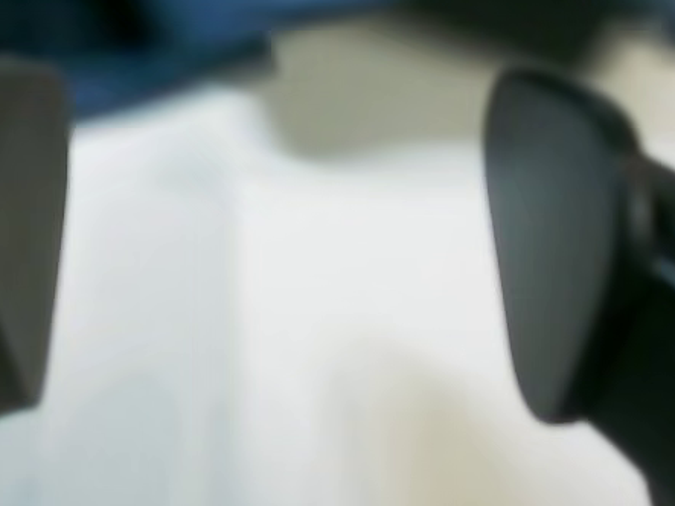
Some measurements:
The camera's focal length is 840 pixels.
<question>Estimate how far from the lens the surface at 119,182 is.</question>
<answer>17.6 cm</answer>
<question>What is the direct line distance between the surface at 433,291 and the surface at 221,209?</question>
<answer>4.7 cm</answer>
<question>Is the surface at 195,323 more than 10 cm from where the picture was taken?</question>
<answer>yes</answer>
